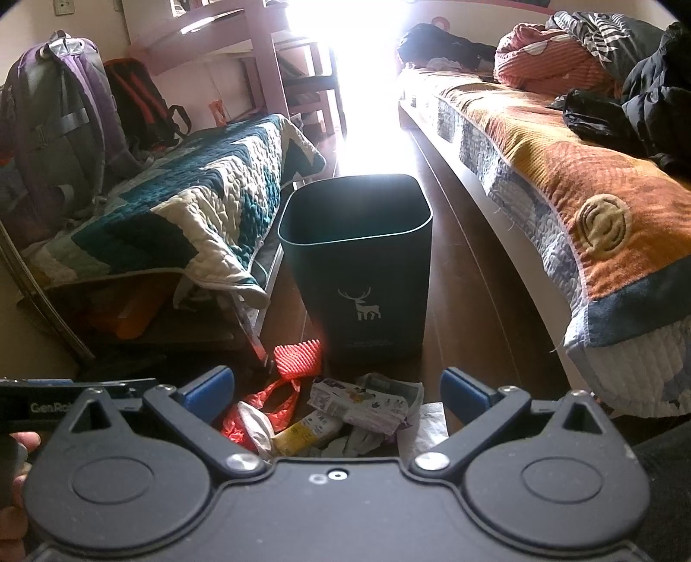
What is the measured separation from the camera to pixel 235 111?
4.629ft

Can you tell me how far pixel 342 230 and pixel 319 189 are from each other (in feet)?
0.288

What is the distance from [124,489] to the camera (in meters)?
0.040

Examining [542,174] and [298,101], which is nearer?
[542,174]

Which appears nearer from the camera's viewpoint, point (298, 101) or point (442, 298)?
point (442, 298)

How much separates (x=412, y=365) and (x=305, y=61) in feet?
6.171

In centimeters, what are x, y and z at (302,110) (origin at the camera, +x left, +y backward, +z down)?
(22.0, -170.1, -111.8)

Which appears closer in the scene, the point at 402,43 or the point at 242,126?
the point at 242,126

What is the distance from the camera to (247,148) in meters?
0.541

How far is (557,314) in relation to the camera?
1.120ft

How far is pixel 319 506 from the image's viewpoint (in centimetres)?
4.5

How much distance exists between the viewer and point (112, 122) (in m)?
0.478

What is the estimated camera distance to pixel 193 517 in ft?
0.127

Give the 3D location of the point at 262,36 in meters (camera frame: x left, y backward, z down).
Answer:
(0.216, -0.667, -0.727)

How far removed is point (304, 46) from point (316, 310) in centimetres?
181.5

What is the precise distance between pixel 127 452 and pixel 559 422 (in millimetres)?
100

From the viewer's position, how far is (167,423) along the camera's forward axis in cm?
6.5

